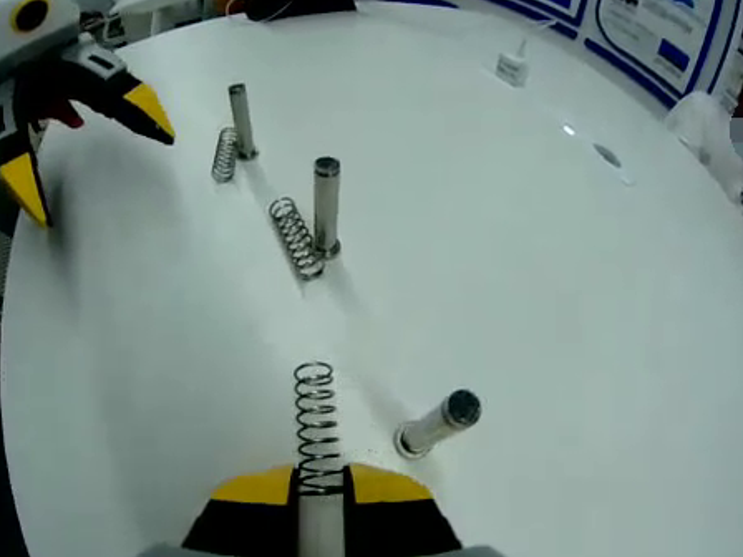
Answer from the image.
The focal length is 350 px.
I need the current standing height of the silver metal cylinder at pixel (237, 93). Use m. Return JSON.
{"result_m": 0.055}
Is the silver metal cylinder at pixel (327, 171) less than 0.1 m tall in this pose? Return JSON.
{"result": true}
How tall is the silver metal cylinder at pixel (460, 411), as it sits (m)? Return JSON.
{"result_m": 0.058}
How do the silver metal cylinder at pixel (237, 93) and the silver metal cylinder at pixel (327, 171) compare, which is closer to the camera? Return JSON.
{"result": "silver metal cylinder at pixel (327, 171)"}
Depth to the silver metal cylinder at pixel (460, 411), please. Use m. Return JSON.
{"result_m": 0.088}
